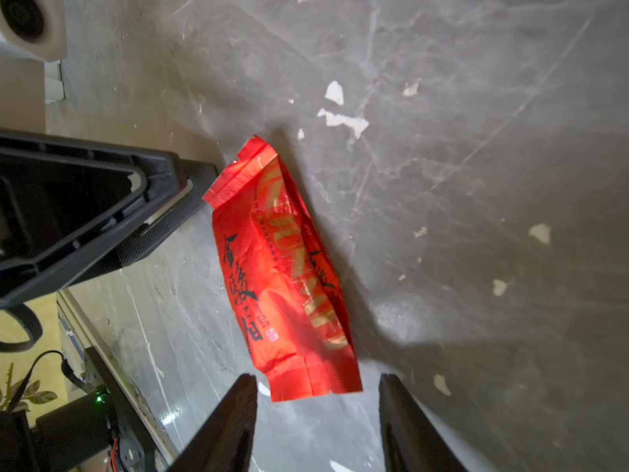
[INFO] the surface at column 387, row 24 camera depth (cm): 9.5
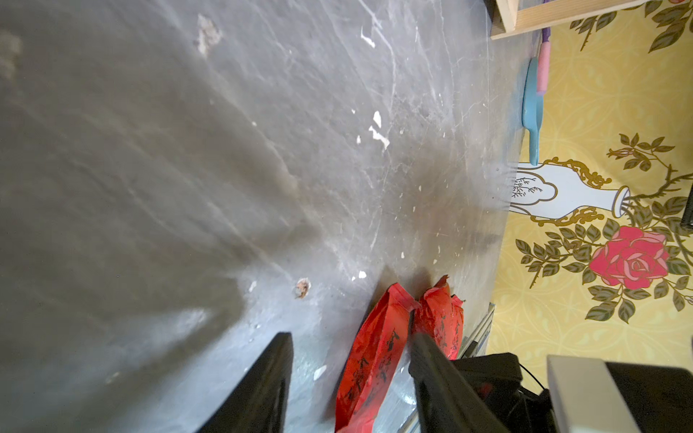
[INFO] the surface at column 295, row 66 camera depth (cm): 10.3
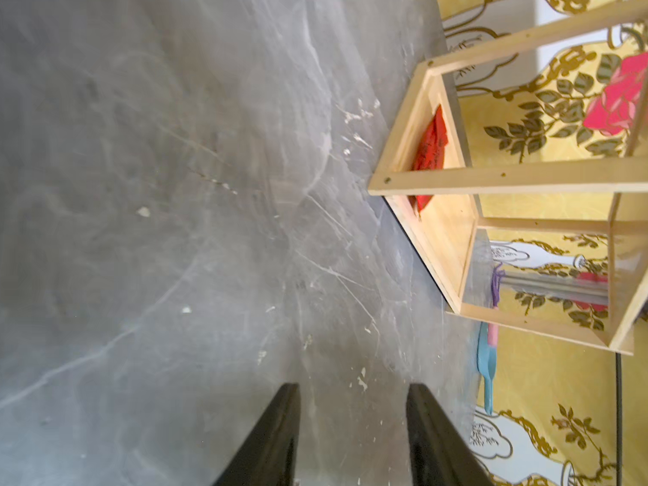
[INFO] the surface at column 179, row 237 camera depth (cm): 15.2
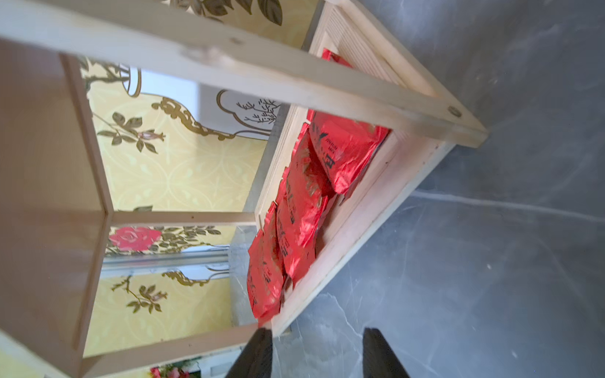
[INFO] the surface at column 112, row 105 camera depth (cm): 38.4
